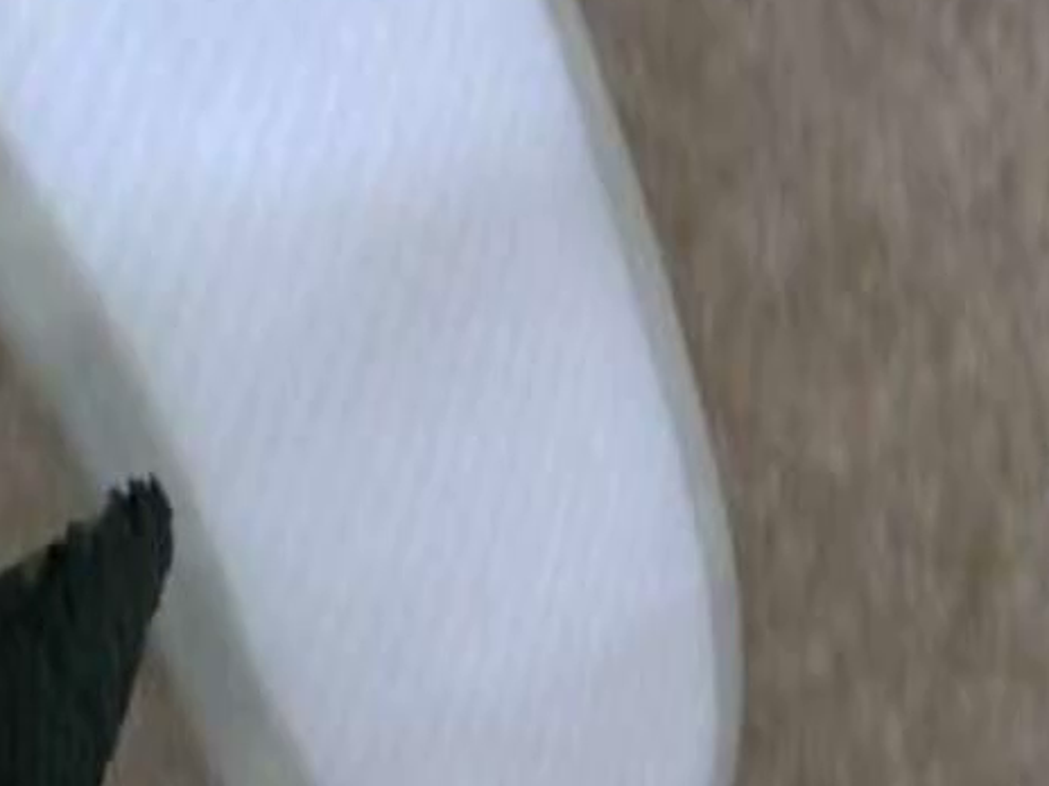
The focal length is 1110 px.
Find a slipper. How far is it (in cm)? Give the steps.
Pixel: (353, 278)
Edge pixels: (54, 406), (605, 94)
Span in pixels = √((605 - 54)² + (406 - 94)²) = 633 px
True span ≈ 9.1 cm
Depth = focal length · true span / span in pixels = 1110 · 9.1 / 633 = 16.0 cm
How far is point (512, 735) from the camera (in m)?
0.16
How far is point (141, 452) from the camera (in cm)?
13.5
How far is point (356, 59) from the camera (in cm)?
15.5
